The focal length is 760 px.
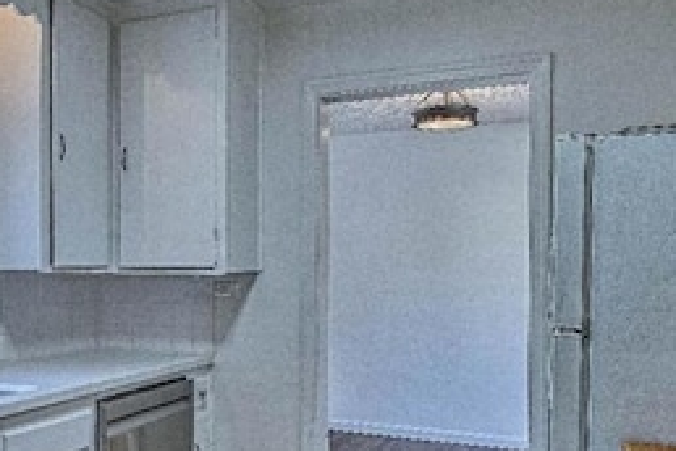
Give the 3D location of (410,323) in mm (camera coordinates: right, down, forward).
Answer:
(512, 747, 5760)

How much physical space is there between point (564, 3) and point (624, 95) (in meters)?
0.40

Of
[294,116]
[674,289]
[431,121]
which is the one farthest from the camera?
[431,121]

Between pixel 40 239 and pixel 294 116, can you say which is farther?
pixel 294 116

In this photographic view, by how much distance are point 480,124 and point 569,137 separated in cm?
358

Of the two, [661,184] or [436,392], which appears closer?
[661,184]

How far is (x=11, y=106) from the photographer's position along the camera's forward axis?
2810mm

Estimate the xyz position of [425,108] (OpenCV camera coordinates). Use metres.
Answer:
(0.52, -0.72, 4.93)

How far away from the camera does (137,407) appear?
2.71m

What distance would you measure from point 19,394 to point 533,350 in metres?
1.91

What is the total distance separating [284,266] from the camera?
3.21 meters

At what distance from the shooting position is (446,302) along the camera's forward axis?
18.5 feet

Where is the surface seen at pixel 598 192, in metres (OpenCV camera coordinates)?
(0.65, -0.08, 2.03)

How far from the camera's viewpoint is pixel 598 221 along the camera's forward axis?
79.7 inches

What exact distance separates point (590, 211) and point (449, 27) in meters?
1.29

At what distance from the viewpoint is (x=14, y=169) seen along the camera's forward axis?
2.80 metres

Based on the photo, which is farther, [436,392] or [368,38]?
[436,392]

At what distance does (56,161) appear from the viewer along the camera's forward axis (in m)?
2.80

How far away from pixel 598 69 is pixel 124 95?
1.84 metres

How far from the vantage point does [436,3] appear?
3099 mm

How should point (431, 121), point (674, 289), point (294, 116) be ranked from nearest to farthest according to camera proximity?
point (674, 289) → point (294, 116) → point (431, 121)

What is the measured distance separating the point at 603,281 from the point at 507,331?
3595mm

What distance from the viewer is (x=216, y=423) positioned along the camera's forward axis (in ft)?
10.7
